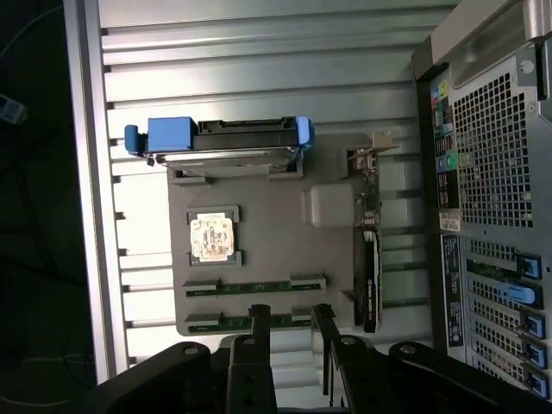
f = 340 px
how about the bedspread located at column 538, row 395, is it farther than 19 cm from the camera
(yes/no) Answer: can't see any bedspread
